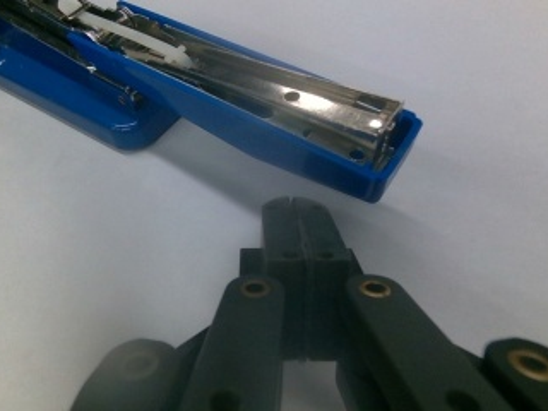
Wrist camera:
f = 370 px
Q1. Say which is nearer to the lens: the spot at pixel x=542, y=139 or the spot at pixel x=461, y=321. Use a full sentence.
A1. Comparing the spot at pixel x=542, y=139 with the spot at pixel x=461, y=321, the nearer to the camera is the spot at pixel x=461, y=321.

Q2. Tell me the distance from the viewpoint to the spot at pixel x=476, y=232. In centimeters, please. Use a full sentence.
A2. The spot at pixel x=476, y=232 is at a depth of 11.9cm.

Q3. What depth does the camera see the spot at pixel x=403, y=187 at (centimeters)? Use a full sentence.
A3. Looking through the camera, the spot at pixel x=403, y=187 is about 12.7cm away.

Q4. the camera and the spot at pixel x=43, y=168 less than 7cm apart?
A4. no

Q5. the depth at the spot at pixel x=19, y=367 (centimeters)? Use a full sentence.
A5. The camera sees the spot at pixel x=19, y=367 at a depth of 9.7cm.

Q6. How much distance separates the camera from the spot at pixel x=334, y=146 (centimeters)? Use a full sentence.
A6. From the viewpoint of this photo, the spot at pixel x=334, y=146 is 9.3cm away.

